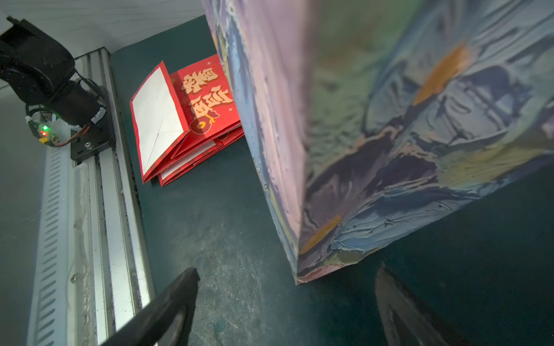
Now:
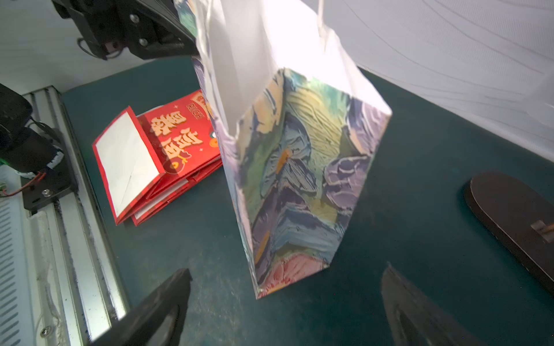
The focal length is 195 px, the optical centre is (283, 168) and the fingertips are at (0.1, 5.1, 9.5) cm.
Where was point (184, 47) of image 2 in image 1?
out of view
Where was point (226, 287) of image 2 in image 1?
[247, 267]
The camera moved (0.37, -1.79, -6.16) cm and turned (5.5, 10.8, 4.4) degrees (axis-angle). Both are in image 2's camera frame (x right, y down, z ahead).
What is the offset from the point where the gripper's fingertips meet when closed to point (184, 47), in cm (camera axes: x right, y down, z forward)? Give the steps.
Same point in image 1: out of view, so can't triangulate
Depth by eye ≈ 22.4 cm
Right of the camera ≈ -11.5 cm
Down from the camera ≈ -13.0 cm
From the fingertips = (right, down, depth) - fingertips = (-11.5, -13.0, 22.4) - (0.1, 5.1, 9.5) = (-11.6, -18.1, 12.9) cm
Would the fingertips close on that exact spot? no
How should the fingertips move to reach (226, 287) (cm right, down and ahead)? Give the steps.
Same point in image 1: (247, 267)
Lens distortion: small, but non-square pixels can throw off triangulation
Depth by eye ≈ 27.2 cm
Right of the camera ≈ -8.0 cm
Down from the camera ≈ 15.5 cm
From the fingertips = (right, down, depth) - fingertips = (-8.0, 15.5, 27.2) - (0.1, 5.1, 9.5) = (-8.1, 10.4, 17.7) cm
Would the fingertips close on that exact spot? no
